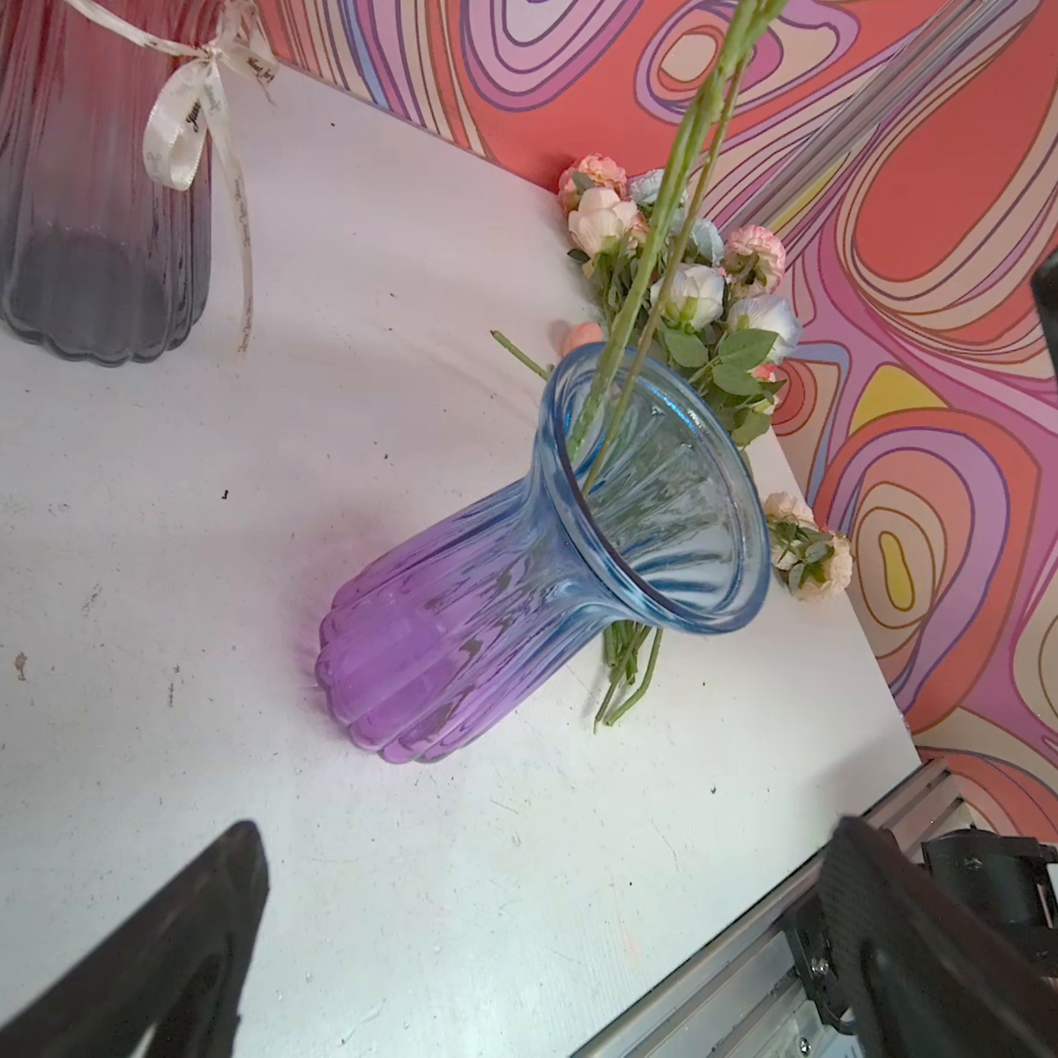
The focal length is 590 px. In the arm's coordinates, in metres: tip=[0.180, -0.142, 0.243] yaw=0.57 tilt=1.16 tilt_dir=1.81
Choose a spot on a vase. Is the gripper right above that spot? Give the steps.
Vase: pixel (519, 567)
Going straight down, the gripper lands at: (203, 913)
Offset right in the picture ≈ 0.042 m
Offset up in the picture ≈ 0.094 m
Picture right, in the arm's axes = (cos(yaw), sin(yaw)) = (cos(0.57), sin(0.57)) = (0.842, 0.540)
Picture up, in the arm's axes = (-sin(yaw), cos(yaw)) = (-0.540, 0.842)
Move = offset right × picture right + offset up × picture up = 0.042 × (0.842, 0.540) + 0.094 × (-0.540, 0.842) = (-0.015, 0.102) m
Goal = tip + move = (0.180, -0.142) + (-0.015, 0.102) = (0.165, -0.040) m
Distance to move = √((-0.015)² + 0.102²) = 0.103 m
Lined up (within 0.02 m)? 0.103 ≥ 0.02, so no
